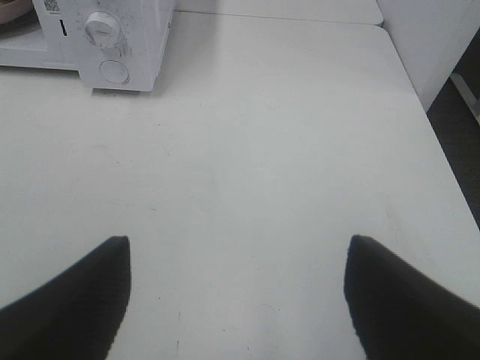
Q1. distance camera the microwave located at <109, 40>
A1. 0.431m.

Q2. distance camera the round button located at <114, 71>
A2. 0.482m.

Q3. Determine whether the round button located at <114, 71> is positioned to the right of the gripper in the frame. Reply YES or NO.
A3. NO.

